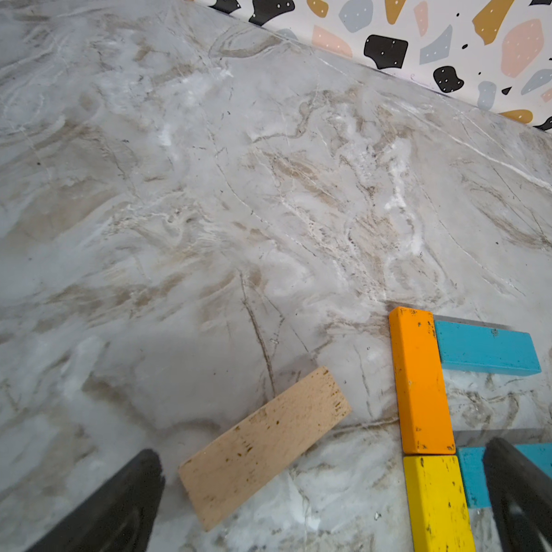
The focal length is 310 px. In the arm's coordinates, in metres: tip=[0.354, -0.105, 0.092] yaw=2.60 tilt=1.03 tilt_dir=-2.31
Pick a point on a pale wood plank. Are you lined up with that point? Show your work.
Pale wood plank: pixel (264, 446)
Spot straight below the gripper: (267, 468)
Gap right in the picture: about -0.002 m
Gap up in the picture: about 0.009 m
Picture right, in the arm's axes = (cos(yaw), sin(yaw)) = (cos(2.60), sin(2.60)) = (-0.857, 0.516)
Picture up, in the arm's axes = (-sin(yaw), cos(yaw)) = (-0.516, -0.857)
Move = gap right * picture right + gap up * picture up = -0.002 * (-0.857, 0.516) + 0.009 * (-0.516, -0.857) = (-0.003, -0.009) m
New position = tip + move = (0.354, -0.105) + (-0.003, -0.009) = (0.351, -0.114) m
Length of the move = sqrt((-0.003)^2 + (-0.009)^2) = 0.009 m
Lined up (within 0.02 m)? 0.009 < 0.02, so yes
